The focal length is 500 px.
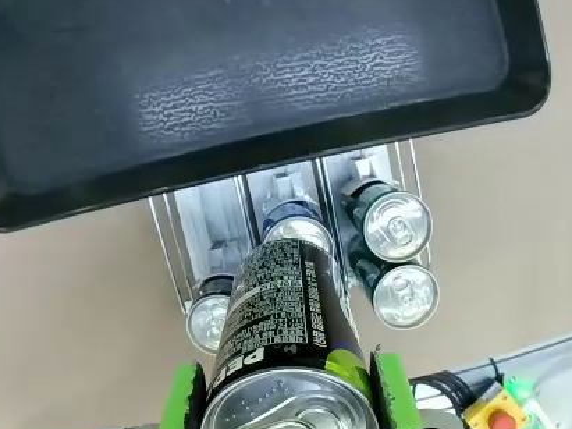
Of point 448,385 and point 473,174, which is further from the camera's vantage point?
point 448,385

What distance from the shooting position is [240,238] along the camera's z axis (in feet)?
1.636

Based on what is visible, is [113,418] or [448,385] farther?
[448,385]

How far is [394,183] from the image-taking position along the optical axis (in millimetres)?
494

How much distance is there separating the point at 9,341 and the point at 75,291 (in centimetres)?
11.7

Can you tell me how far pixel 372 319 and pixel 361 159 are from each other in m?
0.173

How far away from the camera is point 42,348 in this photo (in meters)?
0.520

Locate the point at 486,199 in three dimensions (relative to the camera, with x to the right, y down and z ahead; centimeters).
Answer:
(21.3, -1.9, 50.7)

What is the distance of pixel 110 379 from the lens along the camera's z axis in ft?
1.736

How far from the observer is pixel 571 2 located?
1.555 ft

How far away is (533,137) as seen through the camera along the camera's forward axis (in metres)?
0.498

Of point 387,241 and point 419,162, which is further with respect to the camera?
point 419,162

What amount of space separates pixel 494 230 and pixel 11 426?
2.071 feet

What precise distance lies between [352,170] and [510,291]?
0.754 feet

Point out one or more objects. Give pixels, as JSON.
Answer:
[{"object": "black Pepsi can", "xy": [284, 312]}]

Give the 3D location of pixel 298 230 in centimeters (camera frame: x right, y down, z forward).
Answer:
(0.9, 1.1, 36.2)

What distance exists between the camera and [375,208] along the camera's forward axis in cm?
36.1

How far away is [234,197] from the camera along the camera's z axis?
1.619 feet
